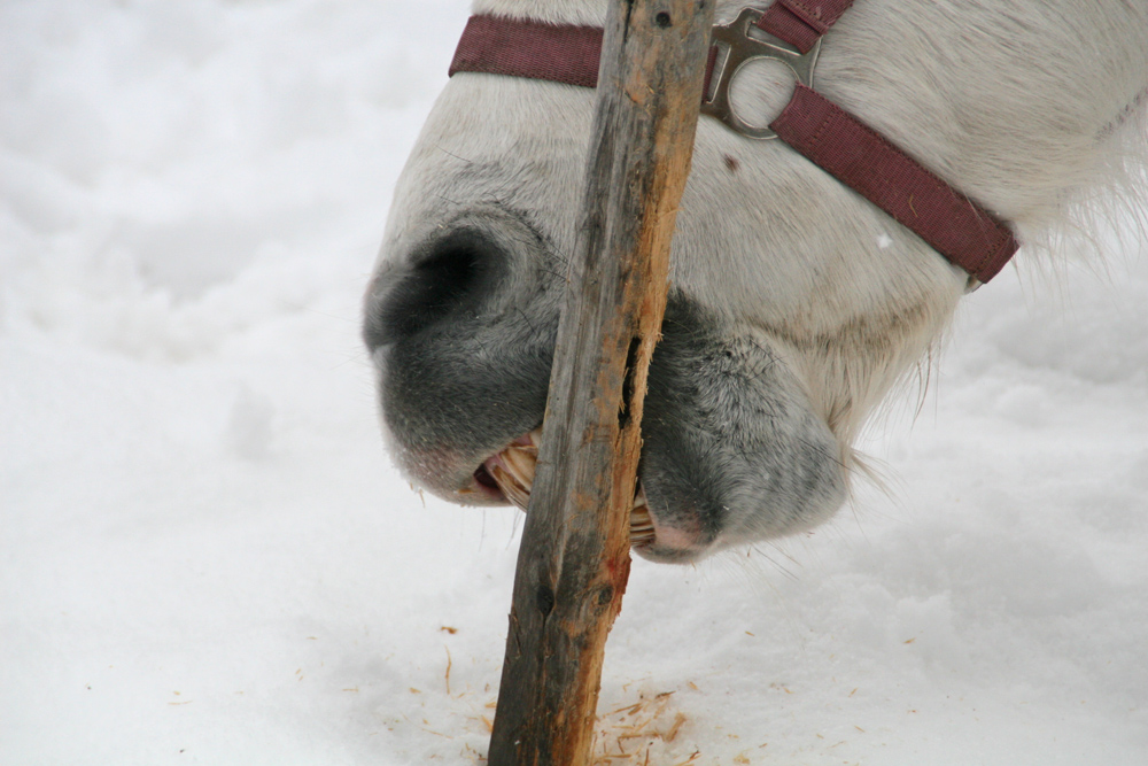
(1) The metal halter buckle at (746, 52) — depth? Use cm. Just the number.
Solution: 54.3
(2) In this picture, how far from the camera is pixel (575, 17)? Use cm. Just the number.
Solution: 55.4
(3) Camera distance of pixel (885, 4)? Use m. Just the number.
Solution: 0.551
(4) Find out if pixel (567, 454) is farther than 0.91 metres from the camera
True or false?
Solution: false
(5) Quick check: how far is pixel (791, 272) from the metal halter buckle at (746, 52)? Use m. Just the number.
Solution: 0.103
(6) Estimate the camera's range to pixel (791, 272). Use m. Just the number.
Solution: 0.552
